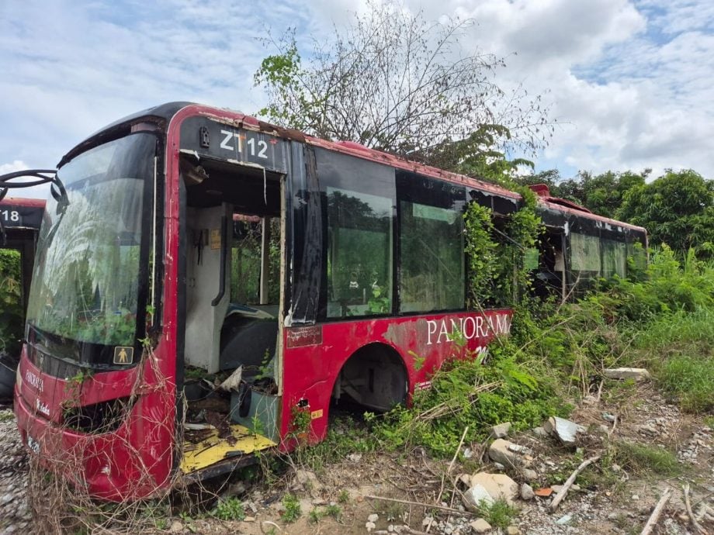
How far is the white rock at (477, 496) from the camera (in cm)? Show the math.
Opposite edges: (463, 499), (494, 499)
Real size ~ 21.3 cm
Size in the image = 494 - 463 = 31 px
Focal length ~ 460 px
Depth = focal length * real size / size in the image = 460 * 21.3 / 31 = 316.1 cm
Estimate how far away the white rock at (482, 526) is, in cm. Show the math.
Opposite edges: (470, 525), (490, 525)
Real size ~ 13.4 cm
Size in the image = 490 - 470 = 20 px
Depth = focal length * real size / size in the image = 460 * 13.4 / 20 = 308.2 cm
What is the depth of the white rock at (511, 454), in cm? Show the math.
Opposite edges: (488, 446), (529, 462)
Real size ~ 34.8 cm
Size in the image = sqrt((529 - 488)**2 + (462 - 446)**2) = 44 px
Depth = focal length * real size / size in the image = 460 * 34.8 / 44 = 363.8 cm
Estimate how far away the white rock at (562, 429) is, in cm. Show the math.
Opposite edges: (547, 420), (578, 440)
Real size ~ 32.2 cm
Size in the image = sqrt((578 - 547)**2 + (440 - 420)**2) = 37 px
Depth = focal length * real size / size in the image = 460 * 32.2 / 37 = 400.3 cm
